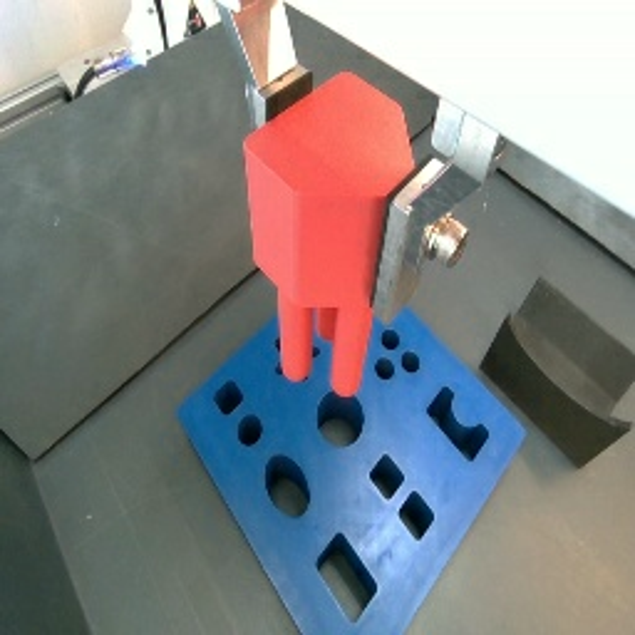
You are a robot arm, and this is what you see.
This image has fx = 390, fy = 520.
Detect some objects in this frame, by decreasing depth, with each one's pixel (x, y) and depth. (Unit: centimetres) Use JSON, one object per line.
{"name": "black curved block", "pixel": [559, 365], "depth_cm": 42.4}
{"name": "blue board with holes", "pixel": [353, 509], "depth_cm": 31.7}

